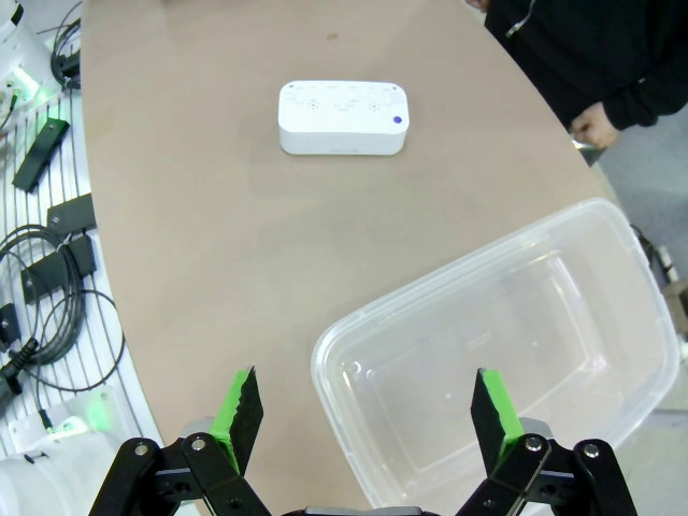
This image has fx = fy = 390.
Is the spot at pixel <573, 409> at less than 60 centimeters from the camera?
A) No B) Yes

B) Yes

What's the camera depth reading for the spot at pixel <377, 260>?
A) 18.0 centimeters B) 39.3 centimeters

B) 39.3 centimeters

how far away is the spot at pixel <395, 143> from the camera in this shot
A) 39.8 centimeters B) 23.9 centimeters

A) 39.8 centimeters

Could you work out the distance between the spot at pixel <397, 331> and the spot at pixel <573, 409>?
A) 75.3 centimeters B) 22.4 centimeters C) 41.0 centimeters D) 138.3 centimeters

B) 22.4 centimeters

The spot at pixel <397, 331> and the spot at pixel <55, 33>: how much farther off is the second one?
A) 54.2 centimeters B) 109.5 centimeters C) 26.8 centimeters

C) 26.8 centimeters

